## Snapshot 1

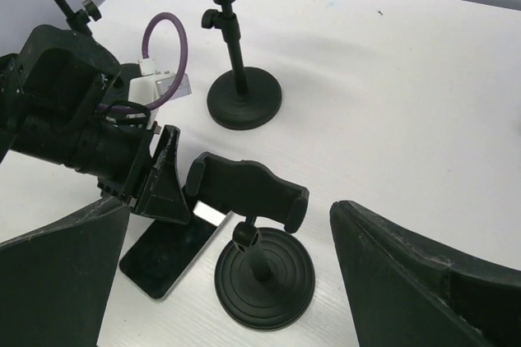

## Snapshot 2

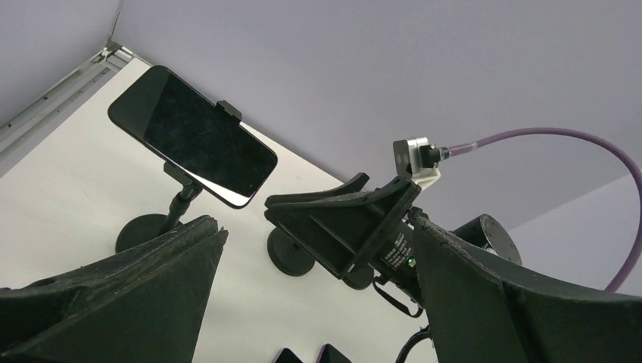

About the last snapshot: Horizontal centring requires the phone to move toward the right.
